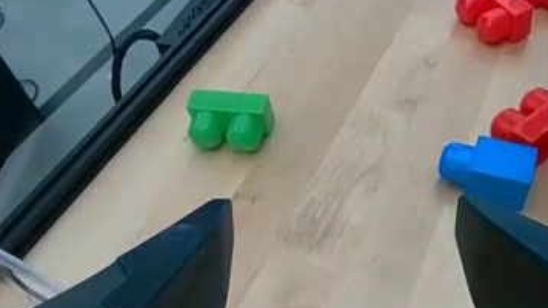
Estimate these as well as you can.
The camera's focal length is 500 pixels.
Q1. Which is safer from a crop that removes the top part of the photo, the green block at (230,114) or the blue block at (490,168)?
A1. the blue block

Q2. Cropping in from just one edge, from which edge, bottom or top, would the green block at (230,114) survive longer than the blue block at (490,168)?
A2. bottom

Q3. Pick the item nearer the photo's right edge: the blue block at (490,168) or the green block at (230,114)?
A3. the blue block

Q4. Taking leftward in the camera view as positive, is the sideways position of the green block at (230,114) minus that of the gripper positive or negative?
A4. positive

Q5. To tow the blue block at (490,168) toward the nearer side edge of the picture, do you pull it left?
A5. no

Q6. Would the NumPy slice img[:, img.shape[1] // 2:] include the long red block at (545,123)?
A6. yes

